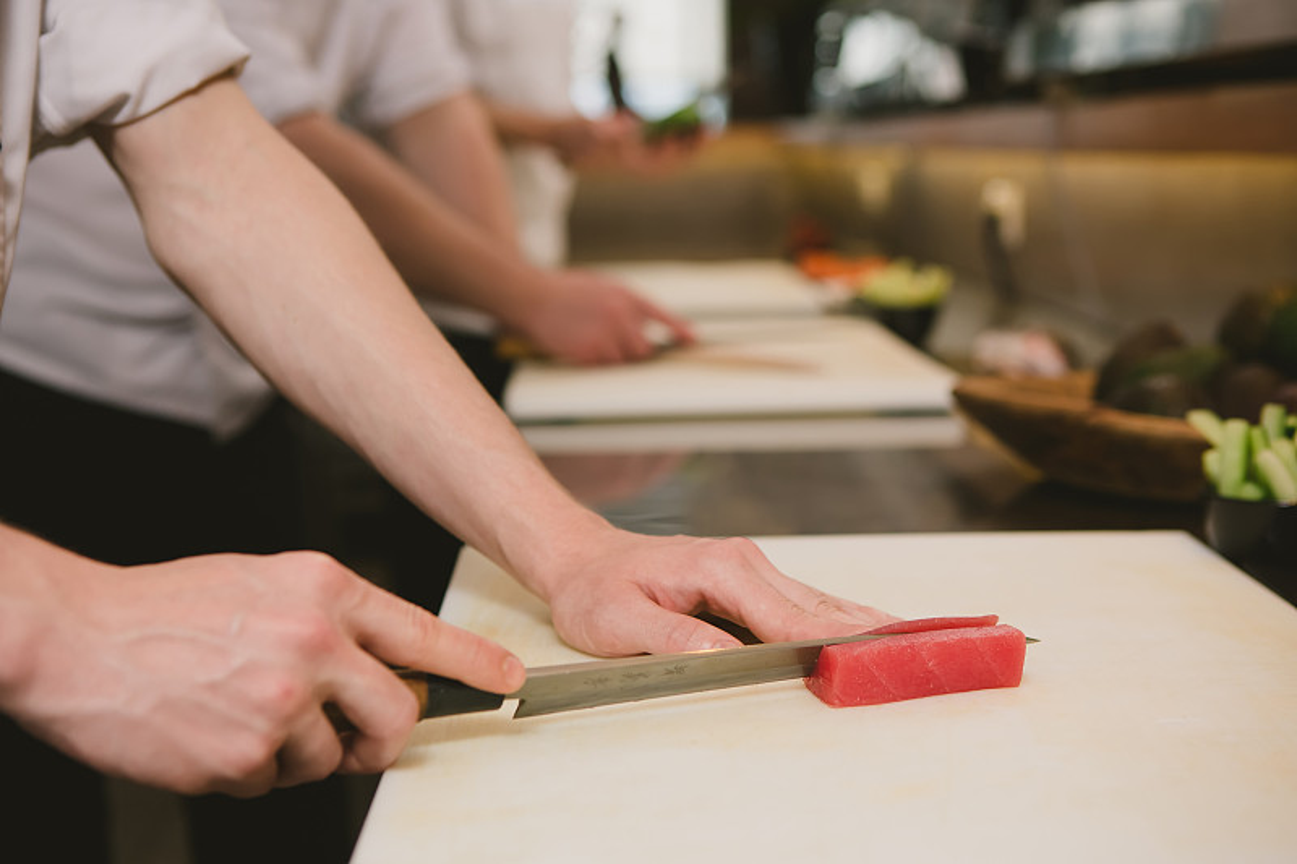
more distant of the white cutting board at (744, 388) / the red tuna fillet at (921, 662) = white cutting board
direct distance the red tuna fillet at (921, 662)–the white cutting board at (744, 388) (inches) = 24.6
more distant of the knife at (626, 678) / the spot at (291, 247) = spot at (291, 247)
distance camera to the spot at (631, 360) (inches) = 63.8
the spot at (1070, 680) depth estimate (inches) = 35.6
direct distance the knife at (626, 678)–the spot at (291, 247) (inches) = 13.4
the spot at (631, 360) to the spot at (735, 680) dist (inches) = 30.3
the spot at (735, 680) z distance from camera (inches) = 34.6
